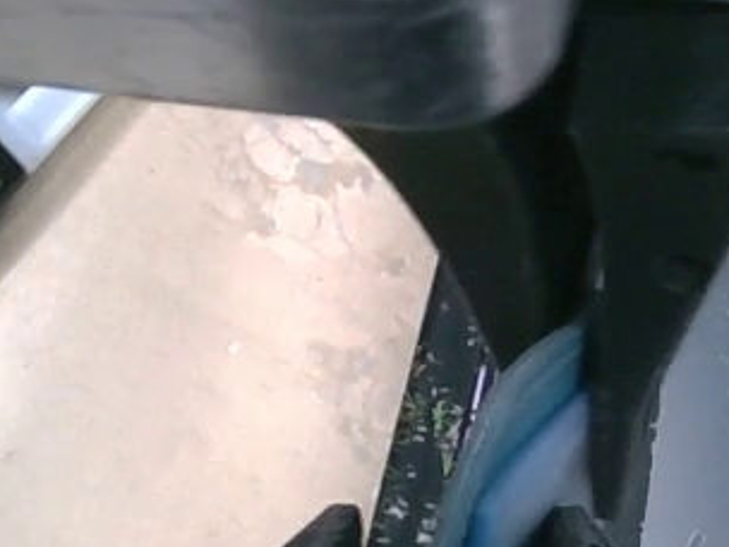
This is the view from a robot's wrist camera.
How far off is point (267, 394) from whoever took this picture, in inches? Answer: 20.5 inches
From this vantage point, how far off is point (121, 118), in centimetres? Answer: 58.8 centimetres
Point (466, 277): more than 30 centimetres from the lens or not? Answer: No
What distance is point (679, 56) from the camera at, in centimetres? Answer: 9.8 centimetres
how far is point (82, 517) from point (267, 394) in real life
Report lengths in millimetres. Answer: 111 millimetres
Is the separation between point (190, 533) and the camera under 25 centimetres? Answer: No
